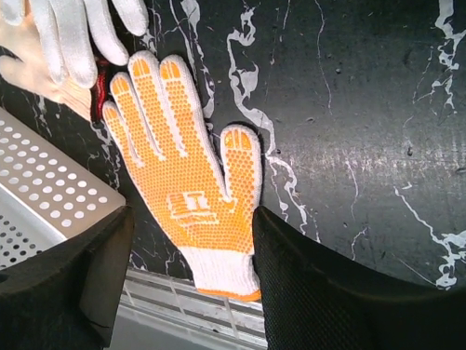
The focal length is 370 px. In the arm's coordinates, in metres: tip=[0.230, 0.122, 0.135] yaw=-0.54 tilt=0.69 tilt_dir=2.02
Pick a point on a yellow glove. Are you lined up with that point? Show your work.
Yellow glove: pixel (184, 189)
Where the gripper would land, going straight down: (302, 119)
Error right in the image ≈ -0.093 m
Error up in the image ≈ -0.085 m
Image right, in the arm's axes = (cos(yaw), sin(yaw)) = (cos(-0.54), sin(-0.54)) = (0.858, -0.514)
Image up, in the arm's axes = (-sin(yaw), cos(yaw)) = (0.514, 0.858)
Move = error right · image right + error up · image up = -0.093 · (0.858, -0.514) + (-0.085) · (0.514, 0.858) = (-0.123, -0.025) m
Goal = tip + move = (0.230, 0.122) + (-0.123, -0.025) = (0.107, 0.097) m
Distance to move = √((-0.123)² + (-0.025)²) = 0.126 m
Lined up (within 0.02 m)? 0.126 ≥ 0.02, so no
